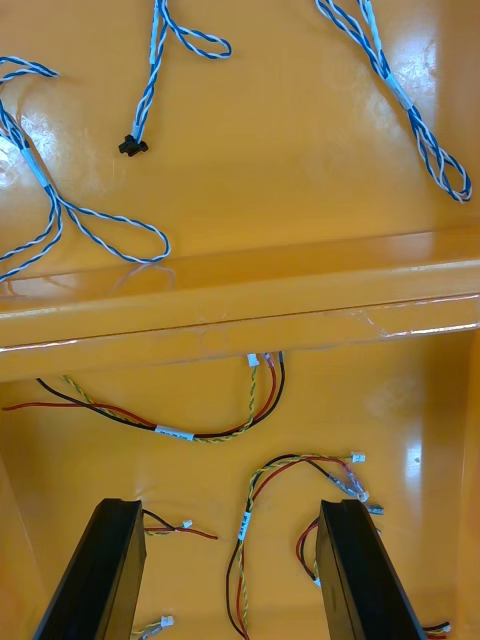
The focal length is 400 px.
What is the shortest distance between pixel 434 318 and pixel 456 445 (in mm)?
139

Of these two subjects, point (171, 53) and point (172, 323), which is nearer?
point (172, 323)

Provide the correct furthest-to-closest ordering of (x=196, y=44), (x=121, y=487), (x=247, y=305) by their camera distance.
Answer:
(x=121, y=487)
(x=196, y=44)
(x=247, y=305)

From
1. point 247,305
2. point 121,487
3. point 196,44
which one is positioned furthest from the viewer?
point 121,487

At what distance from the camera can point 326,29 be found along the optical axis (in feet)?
0.613

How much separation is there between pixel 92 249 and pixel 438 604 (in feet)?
1.160

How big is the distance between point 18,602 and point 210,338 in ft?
0.805

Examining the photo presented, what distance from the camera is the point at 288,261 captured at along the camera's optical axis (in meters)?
0.188

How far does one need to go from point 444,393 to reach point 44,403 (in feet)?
0.811

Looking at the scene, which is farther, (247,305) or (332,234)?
(332,234)

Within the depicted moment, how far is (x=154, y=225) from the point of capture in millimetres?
211

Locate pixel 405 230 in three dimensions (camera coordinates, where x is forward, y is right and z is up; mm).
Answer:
(215, 95, 49)

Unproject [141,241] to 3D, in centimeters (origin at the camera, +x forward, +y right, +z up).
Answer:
(21.4, -4.9, 4.2)

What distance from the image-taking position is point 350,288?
0.524 feet

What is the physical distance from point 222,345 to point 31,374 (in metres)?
0.082

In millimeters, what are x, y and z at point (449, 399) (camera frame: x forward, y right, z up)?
(246, 137, -50)

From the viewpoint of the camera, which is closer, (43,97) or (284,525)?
(43,97)

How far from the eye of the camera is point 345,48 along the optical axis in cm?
18.9

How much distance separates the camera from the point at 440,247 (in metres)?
0.181

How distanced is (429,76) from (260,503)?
0.873 ft

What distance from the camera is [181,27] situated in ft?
0.606

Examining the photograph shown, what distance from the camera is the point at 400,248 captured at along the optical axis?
18.8 cm

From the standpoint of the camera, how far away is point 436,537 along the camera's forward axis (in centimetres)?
27.7
